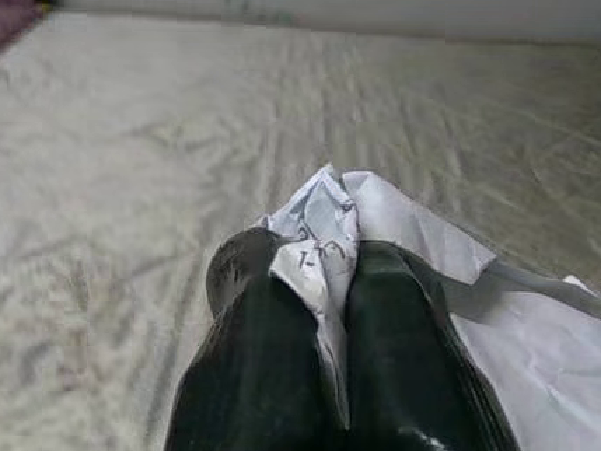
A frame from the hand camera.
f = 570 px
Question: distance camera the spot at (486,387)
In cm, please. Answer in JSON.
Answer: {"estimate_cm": 6.5}

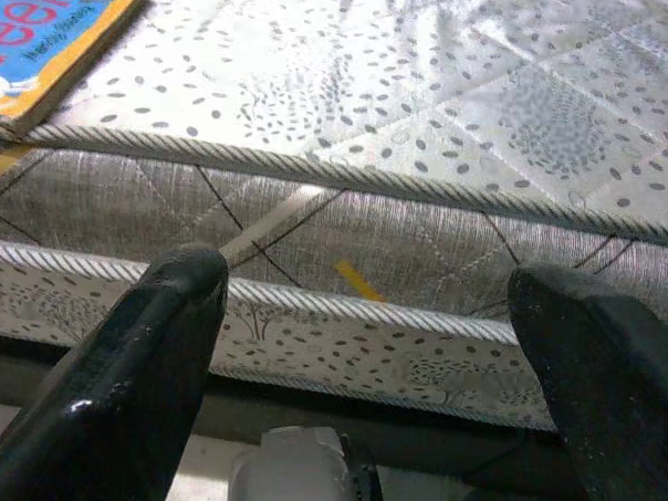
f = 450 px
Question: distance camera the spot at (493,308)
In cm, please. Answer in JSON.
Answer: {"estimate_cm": 23.3}

